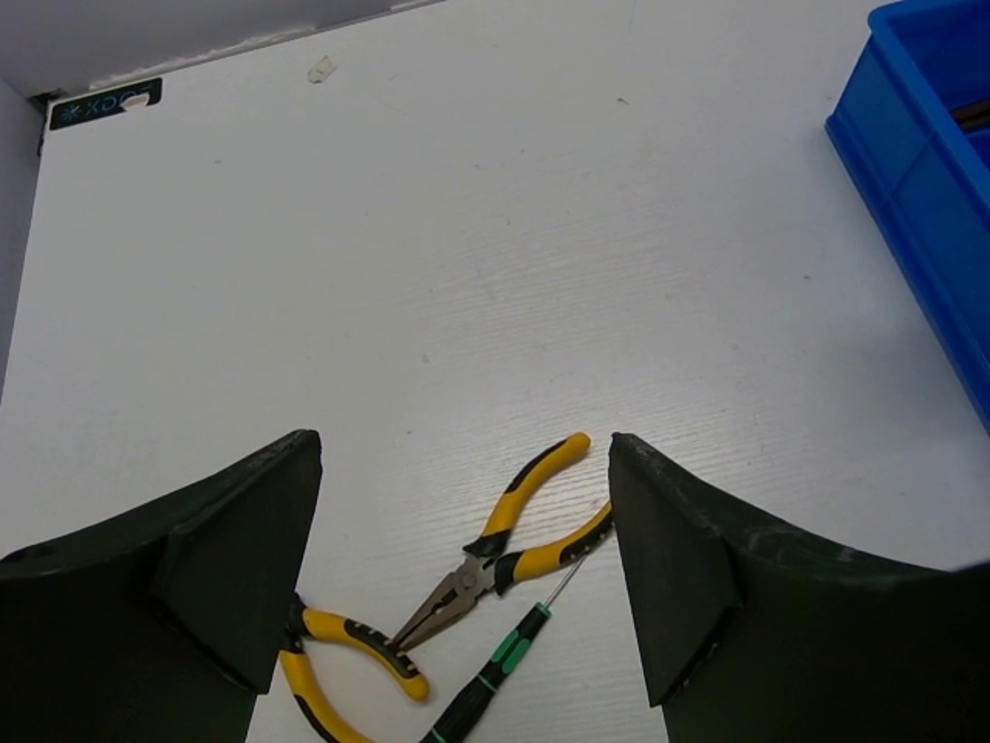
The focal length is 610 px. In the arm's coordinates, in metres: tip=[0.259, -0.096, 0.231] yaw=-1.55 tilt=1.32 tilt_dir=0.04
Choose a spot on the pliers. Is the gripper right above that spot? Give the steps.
Pliers: at (486, 571)
Going straight down, the gripper lands at: (515, 565)
Offset right in the image ≈ -0.017 m
Offset up in the image ≈ -0.003 m
Image right, in the arm's axes = (cos(yaw), sin(yaw)) = (cos(-1.55), sin(-1.55)) = (0.021, -1.000)
Image up, in the arm's axes = (-sin(yaw), cos(yaw)) = (1.000, 0.021)
Move = offset right × image right + offset up × image up = -0.017 × (0.021, -1.000) + (-0.003) × (1.000, 0.021) = (-0.003, 0.017) m
Goal = tip + move = (0.259, -0.096) + (-0.003, 0.017) = (0.256, -0.079) m
Distance to move = √((-0.003)² + 0.017²) = 0.017 m
Lined up (within 0.02 m)? 0.017 < 0.02, so yes
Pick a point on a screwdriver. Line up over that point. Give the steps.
Screwdriver: at (469, 705)
Going straight down, the gripper lands at: (515, 565)
Offset right in the image ≈ -0.025 m
Offset up in the image ≈ -0.070 m
Image right, in the arm's axes = (cos(yaw), sin(yaw)) = (cos(-1.55), sin(-1.55)) = (0.021, -1.000)
Image up, in the arm's axes = (-sin(yaw), cos(yaw)) = (1.000, 0.021)
Move = offset right × image right + offset up × image up = -0.025 × (0.021, -1.000) + (-0.070) × (1.000, 0.021) = (-0.071, 0.024) m
Goal = tip + move = (0.259, -0.096) + (-0.071, 0.024) = (0.188, -0.072) m
Distance to move = √((-0.071)² + 0.024²) = 0.075 m
Already lined up (within 0.02 m)? 0.075 ≥ 0.02, so no
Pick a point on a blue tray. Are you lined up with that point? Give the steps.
Blue tray: at (919, 171)
Going straight down, the gripper lands at: (515, 565)
Offset right in the image ≈ 0.244 m
Offset up in the image ≈ 0.210 m
Image right, in the arm's axes = (cos(yaw), sin(yaw)) = (cos(-1.55), sin(-1.55)) = (0.021, -1.000)
Image up, in the arm's axes = (-sin(yaw), cos(yaw)) = (1.000, 0.021)
Move = offset right × image right + offset up × image up = 0.244 × (0.021, -1.000) + 0.210 × (1.000, 0.021) = (0.215, -0.240) m
Goal = tip + move = (0.259, -0.096) + (0.215, -0.240) = (0.474, -0.336) m
Distance to move = √(0.215² + (-0.240)²) = 0.322 m
Lined up (within 0.02 m)? 0.322 ≥ 0.02, so no
